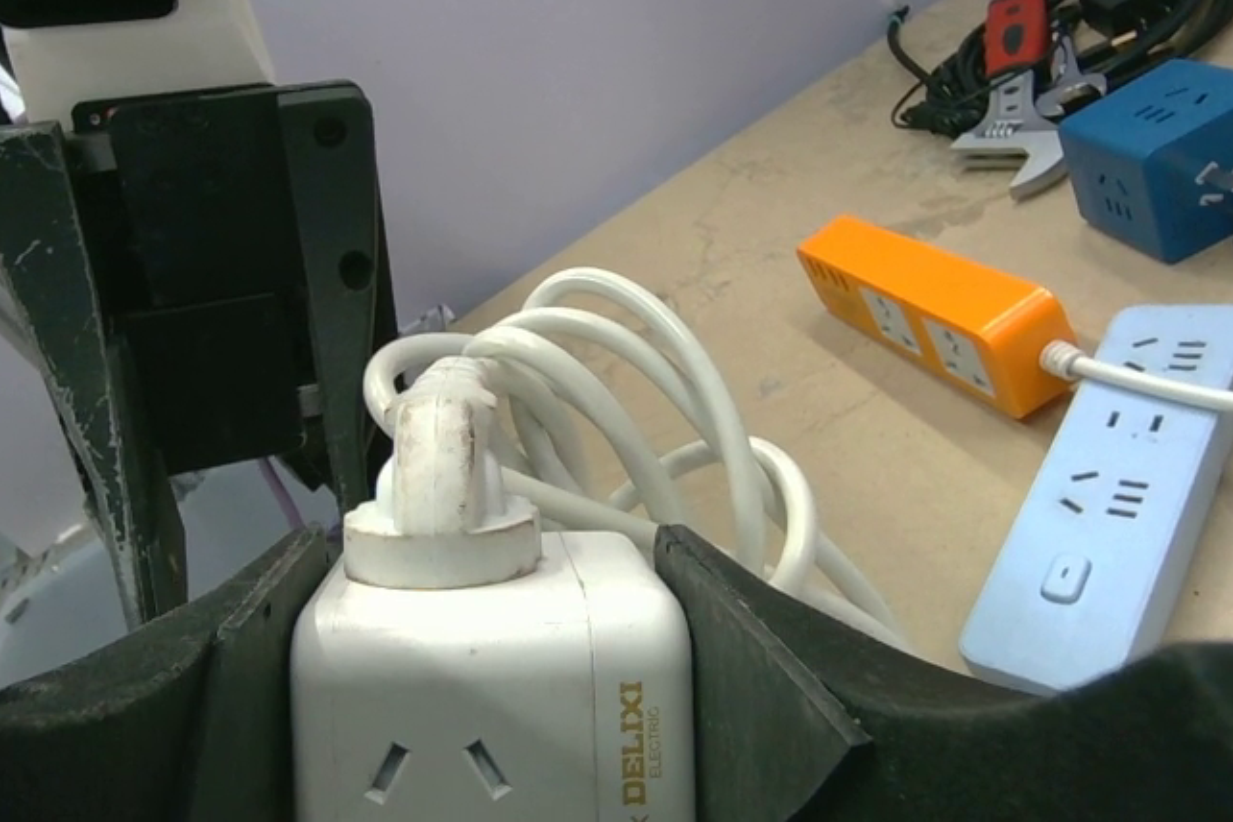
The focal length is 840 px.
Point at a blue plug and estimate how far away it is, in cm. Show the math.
Location: (1182, 150)
Edge pixels: (1147, 74), (1228, 235)
Size in pixels = sqrt((1228 - 1147)^2 + (235 - 74)^2) = 180 px
Real size: about 8.0 cm
Depth = focal length * real size / size in pixels = 840 * 8.0 / 180 = 37.3 cm
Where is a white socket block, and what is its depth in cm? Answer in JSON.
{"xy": [492, 698], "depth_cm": 10.2}
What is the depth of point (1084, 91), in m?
0.471
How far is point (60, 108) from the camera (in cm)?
19.7
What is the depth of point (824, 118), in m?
0.667
